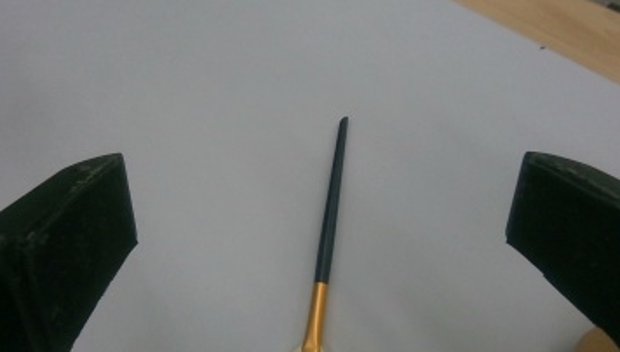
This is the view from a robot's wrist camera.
How far into the scene is pixel column 443, row 255, counting from the camera, in m?
Answer:
0.200 m
How distant is pixel column 67, row 162 from pixel column 443, row 255, in m?
Answer:
0.243 m
Would pixel column 150, row 68 be farther from the viewpoint than pixel column 67, row 162? (Y/N)
Answer:
Y
Depth of pixel column 154, row 49 minus depth of pixel column 601, row 96, in m?
Answer:
0.053 m
